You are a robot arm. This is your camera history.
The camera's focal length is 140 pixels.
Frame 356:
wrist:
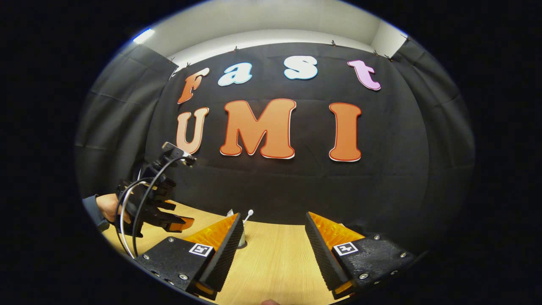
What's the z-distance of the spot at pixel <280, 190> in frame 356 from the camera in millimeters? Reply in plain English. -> It's 590 millimetres away.
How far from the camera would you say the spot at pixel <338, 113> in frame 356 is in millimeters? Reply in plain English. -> Maybe 534 millimetres.
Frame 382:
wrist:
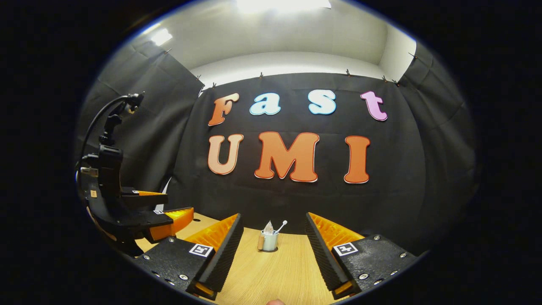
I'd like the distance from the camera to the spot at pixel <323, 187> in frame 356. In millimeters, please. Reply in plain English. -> Approximately 554 millimetres.
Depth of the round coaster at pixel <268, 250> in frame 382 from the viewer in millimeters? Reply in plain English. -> It's roughly 452 millimetres from the lens.
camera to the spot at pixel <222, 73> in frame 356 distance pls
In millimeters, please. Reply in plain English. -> It's about 699 millimetres away.
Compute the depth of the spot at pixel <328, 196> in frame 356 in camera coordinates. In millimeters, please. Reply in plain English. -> Maybe 551 millimetres.
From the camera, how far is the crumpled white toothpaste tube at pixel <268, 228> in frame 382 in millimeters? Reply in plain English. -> Around 487 millimetres.
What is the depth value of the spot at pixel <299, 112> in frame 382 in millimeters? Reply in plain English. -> Roughly 816 millimetres from the viewpoint.
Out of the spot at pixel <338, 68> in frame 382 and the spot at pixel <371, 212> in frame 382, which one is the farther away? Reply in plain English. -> The spot at pixel <338, 68> in frame 382 lies farther out.
